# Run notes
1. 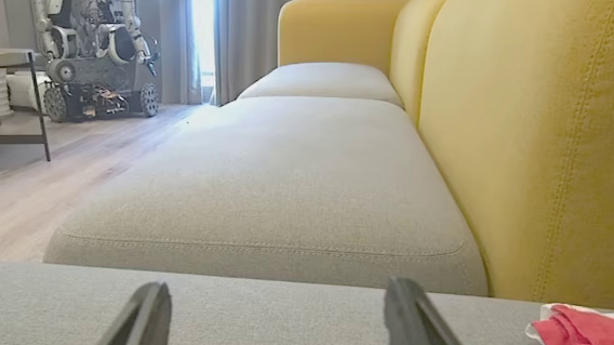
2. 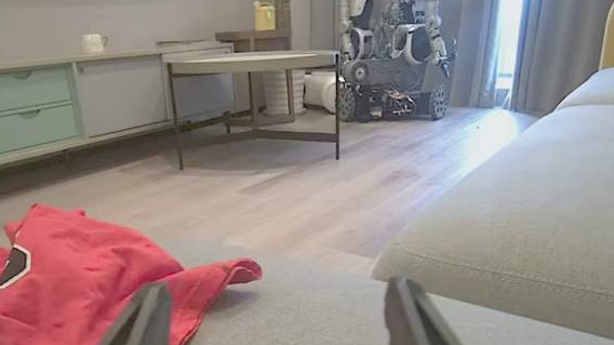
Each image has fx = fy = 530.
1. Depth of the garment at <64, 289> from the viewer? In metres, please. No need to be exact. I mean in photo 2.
About 0.3 metres.
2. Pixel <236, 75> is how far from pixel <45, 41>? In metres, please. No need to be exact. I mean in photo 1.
About 1.3 metres.
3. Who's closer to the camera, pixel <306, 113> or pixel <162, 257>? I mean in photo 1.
Pixel <162, 257>.
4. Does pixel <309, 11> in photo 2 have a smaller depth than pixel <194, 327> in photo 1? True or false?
False.
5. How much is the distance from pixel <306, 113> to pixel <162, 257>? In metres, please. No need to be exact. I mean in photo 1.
About 0.7 metres.
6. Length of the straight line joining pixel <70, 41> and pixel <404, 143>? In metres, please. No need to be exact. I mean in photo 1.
About 3.1 metres.
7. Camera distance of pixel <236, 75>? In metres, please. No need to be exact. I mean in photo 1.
About 3.9 metres.
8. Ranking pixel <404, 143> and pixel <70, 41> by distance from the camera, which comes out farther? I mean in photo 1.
Pixel <70, 41>.
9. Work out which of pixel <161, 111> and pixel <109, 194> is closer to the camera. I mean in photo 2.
Pixel <109, 194>.
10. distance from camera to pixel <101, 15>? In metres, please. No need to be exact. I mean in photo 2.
About 2.7 metres.
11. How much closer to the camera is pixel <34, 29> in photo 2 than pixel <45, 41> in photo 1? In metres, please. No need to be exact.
1.1 metres.
